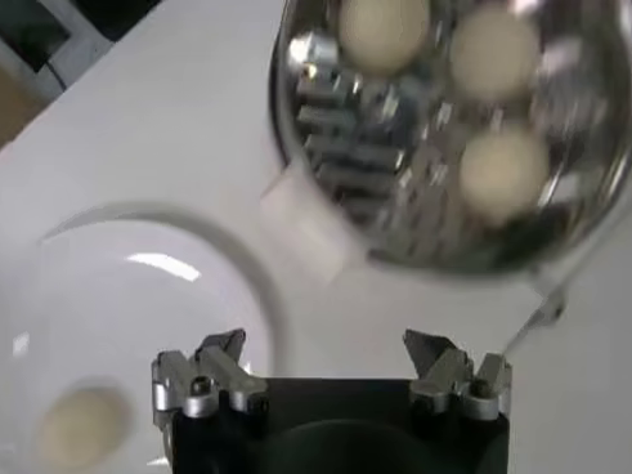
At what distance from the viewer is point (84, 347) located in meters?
0.453

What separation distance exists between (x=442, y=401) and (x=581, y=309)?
53.3cm

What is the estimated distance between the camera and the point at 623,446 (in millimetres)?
591

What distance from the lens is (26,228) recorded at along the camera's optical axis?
44.6 centimetres

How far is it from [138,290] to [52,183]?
0.147 m

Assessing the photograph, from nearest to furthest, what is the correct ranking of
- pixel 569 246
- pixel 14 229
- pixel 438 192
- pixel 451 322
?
pixel 569 246, pixel 438 192, pixel 14 229, pixel 451 322

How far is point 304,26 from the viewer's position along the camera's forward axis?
1.091ft

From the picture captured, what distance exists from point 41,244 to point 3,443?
0.698 ft

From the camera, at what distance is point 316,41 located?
0.353 metres

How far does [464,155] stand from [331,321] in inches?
9.62

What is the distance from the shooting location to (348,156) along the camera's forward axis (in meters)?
0.365

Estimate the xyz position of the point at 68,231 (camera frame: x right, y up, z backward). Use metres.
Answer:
(-0.258, 0.006, -0.437)

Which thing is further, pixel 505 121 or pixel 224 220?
pixel 224 220

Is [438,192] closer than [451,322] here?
Yes

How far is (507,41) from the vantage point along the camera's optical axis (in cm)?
36.9

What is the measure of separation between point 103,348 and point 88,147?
22.0cm

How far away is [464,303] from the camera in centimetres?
55.0

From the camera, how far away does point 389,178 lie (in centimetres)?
37.4

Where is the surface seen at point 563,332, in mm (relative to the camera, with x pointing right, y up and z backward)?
(330, -128, -574)

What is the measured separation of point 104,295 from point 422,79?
38.8 centimetres

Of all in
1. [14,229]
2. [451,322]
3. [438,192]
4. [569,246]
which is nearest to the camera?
[569,246]

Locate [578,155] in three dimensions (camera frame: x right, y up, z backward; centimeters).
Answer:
(22.7, 7.1, -37.2)
